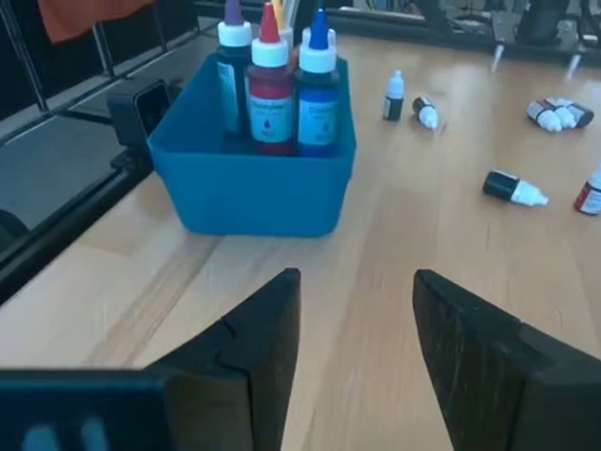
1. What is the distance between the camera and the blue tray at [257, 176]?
240 mm
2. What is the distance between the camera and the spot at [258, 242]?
275 mm
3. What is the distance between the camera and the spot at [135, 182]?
338 mm
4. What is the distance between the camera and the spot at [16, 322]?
222 mm
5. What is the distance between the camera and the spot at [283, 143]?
331 mm
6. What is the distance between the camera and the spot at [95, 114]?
2212 mm
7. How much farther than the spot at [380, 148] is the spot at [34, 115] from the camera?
1787 mm
